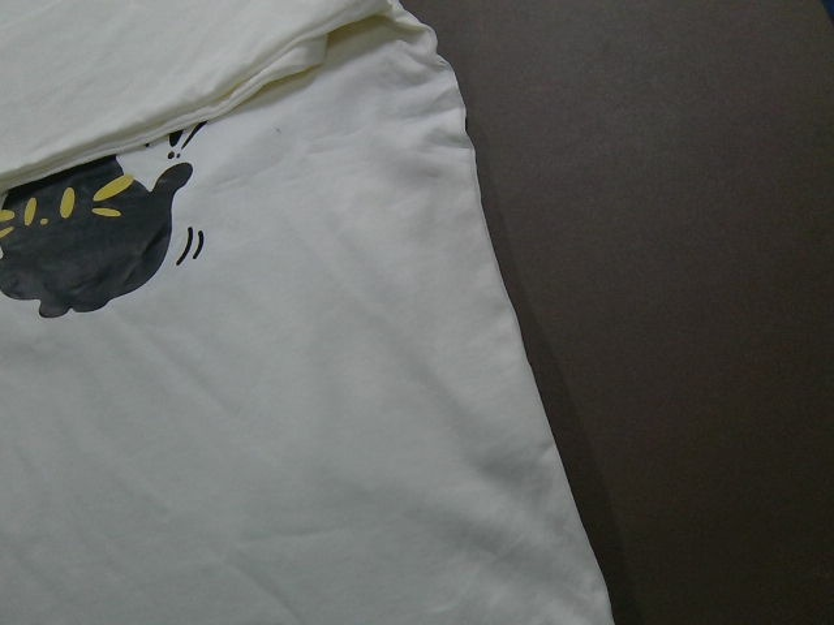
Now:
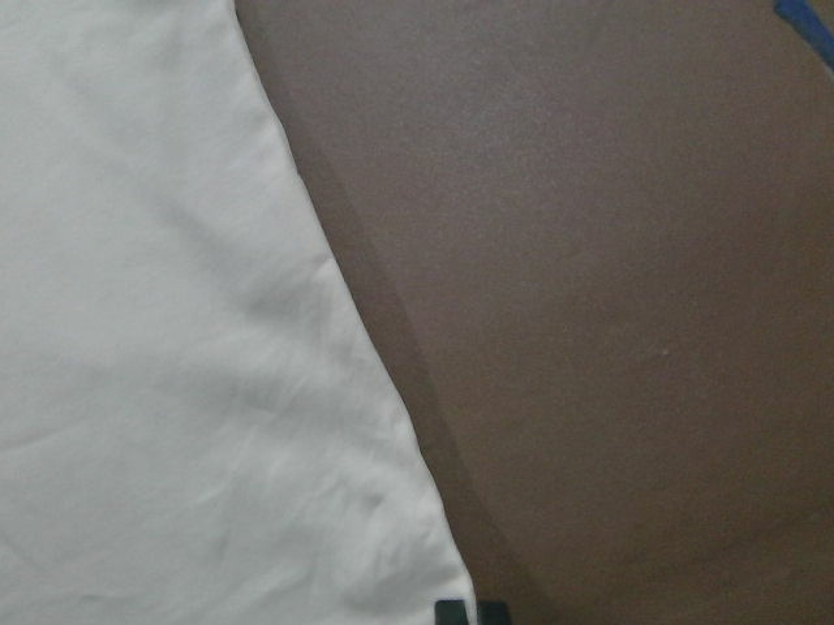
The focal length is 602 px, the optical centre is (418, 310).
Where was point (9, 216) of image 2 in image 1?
[293, 347]
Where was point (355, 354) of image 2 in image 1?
[565, 527]
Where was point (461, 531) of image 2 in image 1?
out of view
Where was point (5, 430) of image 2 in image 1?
[289, 521]
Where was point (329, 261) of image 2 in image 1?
[552, 448]
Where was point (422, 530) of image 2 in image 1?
out of view
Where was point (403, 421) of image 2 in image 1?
[601, 589]
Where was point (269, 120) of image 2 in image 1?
[506, 310]
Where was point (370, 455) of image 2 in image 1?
[571, 609]
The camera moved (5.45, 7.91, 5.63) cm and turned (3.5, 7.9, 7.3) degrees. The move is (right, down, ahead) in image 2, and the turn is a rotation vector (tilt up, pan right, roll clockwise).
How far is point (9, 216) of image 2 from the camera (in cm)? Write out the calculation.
Match in image 1: (293, 347)
Lens distortion: small
Without the rotation = (293, 347) rotated by (-3.5, -7.9, -7.3) degrees = (211, 408)
Parallax in x = 211 - 9 = 202 px
Pixels from centre = 211 - 418 = -207 px
Depth = (focal length * move right - pixels from centre * move ahead) / parallax = (602 * 5.45 - (-207) * 5.63) / 202 = (3280.9 - (-1165.41)) / 202 = 4446.31 / 202 = 22.0 cm
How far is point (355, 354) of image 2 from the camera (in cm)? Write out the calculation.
Match in image 1: (565, 527)
Lens distortion: small
Without the rotation = (565, 527) rotated by (-3.5, -7.9, -7.3) degrees = (510, 548)
Parallax in y = 548 - 354 = 194 px
Pixels from centre = 548 - 310 = 238 px
Depth = (focal length * move down - pixels from centre * move ahead) / parallax = (602 * 7.91 - 238 * 5.63) / 194 = (4761.82 - 1339.94) / 194 = 3421.88 / 194 = 17.6 cm
